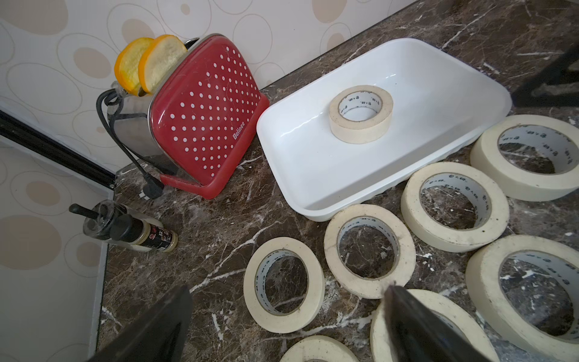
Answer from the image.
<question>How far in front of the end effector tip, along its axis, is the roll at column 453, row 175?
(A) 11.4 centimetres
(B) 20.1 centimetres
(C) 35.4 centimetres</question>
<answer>B</answer>
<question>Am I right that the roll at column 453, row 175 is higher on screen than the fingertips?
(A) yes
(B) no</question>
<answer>A</answer>
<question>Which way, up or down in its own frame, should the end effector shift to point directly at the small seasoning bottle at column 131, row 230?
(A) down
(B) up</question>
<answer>A</answer>
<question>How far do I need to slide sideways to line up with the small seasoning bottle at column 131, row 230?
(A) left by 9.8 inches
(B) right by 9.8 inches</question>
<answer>A</answer>
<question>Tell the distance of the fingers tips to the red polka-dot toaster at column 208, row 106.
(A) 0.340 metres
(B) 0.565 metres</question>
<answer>A</answer>
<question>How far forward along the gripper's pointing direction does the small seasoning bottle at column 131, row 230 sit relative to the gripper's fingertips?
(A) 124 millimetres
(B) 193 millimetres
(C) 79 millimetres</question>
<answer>B</answer>
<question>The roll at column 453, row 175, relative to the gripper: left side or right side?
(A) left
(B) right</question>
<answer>B</answer>
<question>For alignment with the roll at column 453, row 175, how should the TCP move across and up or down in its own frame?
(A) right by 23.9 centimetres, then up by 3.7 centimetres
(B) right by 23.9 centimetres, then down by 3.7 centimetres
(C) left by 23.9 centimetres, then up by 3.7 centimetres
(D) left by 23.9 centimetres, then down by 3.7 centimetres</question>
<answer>B</answer>
